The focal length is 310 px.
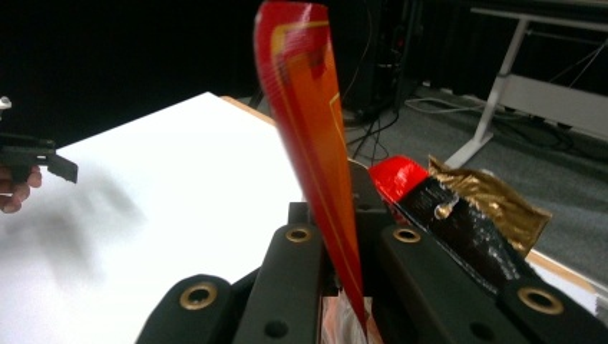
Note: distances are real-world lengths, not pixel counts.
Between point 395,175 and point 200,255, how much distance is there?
29.3 centimetres

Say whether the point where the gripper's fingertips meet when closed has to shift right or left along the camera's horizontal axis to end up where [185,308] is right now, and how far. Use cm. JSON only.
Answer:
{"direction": "left", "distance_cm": 2.9}

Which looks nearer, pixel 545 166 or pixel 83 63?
pixel 83 63

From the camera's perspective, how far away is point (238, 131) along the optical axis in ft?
2.10

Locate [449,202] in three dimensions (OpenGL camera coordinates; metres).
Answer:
(0.088, -0.019, -0.187)

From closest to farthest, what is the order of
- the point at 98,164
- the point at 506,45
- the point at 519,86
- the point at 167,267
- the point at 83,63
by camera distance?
the point at 167,267
the point at 98,164
the point at 83,63
the point at 519,86
the point at 506,45

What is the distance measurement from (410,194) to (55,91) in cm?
125.5

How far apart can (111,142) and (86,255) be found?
11.15 inches

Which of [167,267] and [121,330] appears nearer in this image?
[121,330]

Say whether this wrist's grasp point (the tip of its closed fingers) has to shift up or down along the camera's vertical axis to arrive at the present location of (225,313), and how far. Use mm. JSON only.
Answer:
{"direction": "down", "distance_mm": 18}

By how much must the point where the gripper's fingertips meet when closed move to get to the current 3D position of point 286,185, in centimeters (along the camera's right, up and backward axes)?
(-3.7, -1.6, -39.8)

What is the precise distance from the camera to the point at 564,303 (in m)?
0.05

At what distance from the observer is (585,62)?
141.4 centimetres

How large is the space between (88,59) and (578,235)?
6.346 ft

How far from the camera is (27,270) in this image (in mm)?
395

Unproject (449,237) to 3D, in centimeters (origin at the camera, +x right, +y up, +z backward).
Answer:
(8.2, -3.7, -17.4)

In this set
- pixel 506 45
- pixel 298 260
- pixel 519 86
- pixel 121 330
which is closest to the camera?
pixel 298 260

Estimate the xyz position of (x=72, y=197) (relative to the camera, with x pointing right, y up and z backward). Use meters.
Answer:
(-0.372, -0.041, -0.498)

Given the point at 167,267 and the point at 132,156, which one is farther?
the point at 132,156

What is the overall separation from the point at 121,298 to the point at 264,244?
178mm

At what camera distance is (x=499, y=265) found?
152 millimetres

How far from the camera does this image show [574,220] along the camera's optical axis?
1.26m

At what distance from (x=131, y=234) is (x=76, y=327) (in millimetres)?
129

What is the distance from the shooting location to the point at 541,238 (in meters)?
1.20

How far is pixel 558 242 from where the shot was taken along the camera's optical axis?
1.18 metres

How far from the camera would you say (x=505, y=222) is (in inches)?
8.52

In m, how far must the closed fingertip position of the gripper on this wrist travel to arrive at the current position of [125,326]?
0.34
